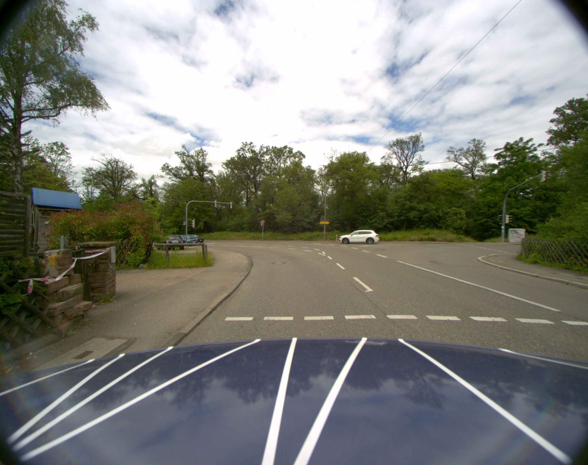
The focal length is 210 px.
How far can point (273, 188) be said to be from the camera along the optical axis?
3913 cm

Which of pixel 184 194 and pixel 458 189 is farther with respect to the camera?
pixel 184 194

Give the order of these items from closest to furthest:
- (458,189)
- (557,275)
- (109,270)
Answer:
(109,270) → (557,275) → (458,189)

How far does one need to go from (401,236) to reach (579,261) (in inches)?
785

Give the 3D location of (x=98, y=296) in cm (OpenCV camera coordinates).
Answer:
(-393, 123, 411)

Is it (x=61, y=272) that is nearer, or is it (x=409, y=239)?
(x=61, y=272)

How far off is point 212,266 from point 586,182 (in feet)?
61.4

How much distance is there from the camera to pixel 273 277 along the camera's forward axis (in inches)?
307

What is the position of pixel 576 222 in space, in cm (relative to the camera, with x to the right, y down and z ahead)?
(1311, -56, 962)

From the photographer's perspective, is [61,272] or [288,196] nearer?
[61,272]

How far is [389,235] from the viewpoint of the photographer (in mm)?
27939

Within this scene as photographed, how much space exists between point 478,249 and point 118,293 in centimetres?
2339

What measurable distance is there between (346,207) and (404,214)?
316 inches

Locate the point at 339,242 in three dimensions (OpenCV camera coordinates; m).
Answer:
(6.08, 1.00, 28.06)

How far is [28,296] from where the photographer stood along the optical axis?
2460mm

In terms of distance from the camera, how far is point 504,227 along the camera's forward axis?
25.5 meters

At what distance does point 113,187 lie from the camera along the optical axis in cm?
5456

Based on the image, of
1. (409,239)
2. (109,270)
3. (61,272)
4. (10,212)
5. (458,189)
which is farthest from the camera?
(458,189)

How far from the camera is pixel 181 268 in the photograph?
27.8 ft

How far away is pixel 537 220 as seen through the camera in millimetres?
24079

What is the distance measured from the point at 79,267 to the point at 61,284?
997mm

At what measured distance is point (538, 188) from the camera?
79.1ft

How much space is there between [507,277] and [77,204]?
17.5 m
